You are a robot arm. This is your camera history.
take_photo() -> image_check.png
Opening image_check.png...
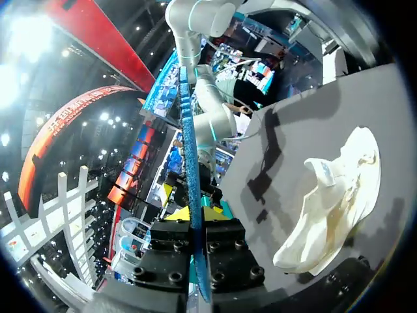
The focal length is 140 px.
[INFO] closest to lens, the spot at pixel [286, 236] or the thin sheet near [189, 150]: The thin sheet near [189, 150].
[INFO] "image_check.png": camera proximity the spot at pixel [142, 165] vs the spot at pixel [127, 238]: The spot at pixel [127, 238].
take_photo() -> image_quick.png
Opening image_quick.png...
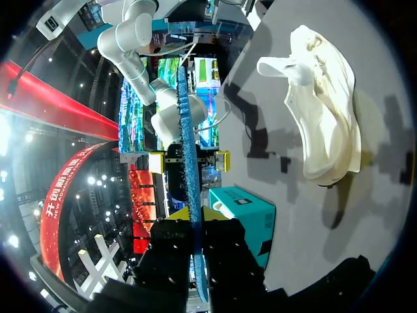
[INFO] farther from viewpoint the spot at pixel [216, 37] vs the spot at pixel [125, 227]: The spot at pixel [125, 227].
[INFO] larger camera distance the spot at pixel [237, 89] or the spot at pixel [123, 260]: The spot at pixel [123, 260].
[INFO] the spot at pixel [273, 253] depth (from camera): 0.34 m.
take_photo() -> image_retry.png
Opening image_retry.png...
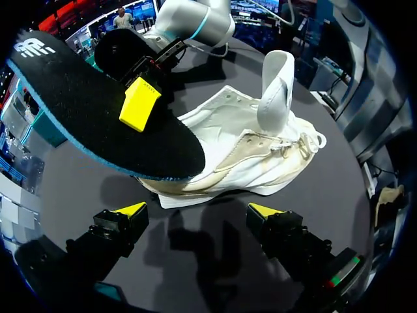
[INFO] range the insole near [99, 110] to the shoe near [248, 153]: 0.12 m.
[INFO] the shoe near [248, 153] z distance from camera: 0.12 m.
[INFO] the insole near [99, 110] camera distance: 0.06 m.
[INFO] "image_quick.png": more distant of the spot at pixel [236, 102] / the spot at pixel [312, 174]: The spot at pixel [236, 102].
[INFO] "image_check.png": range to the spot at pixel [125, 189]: 5.97 m.
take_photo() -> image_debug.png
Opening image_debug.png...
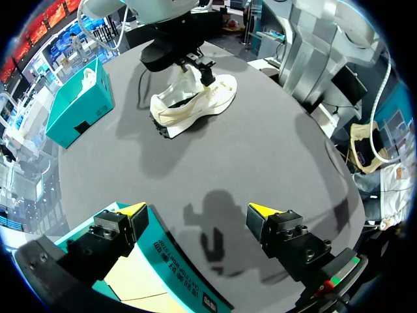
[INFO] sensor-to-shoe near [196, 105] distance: 0.33 m.
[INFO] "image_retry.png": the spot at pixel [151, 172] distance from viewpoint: 0.08 m.
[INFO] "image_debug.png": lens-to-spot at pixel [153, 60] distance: 0.17 m.
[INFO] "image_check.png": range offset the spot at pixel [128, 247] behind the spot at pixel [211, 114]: 3.79 m.
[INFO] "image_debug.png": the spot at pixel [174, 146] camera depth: 0.36 m.
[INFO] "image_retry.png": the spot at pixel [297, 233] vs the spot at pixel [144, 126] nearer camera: The spot at pixel [297, 233].
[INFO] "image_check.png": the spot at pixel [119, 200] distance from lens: 5.88 m.
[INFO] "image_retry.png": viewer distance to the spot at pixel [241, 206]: 0.19 m.
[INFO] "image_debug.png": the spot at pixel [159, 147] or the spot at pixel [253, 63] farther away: The spot at pixel [253, 63].
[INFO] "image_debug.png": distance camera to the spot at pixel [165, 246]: 0.22 m.
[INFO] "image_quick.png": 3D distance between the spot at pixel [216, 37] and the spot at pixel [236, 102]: 3.14 m.
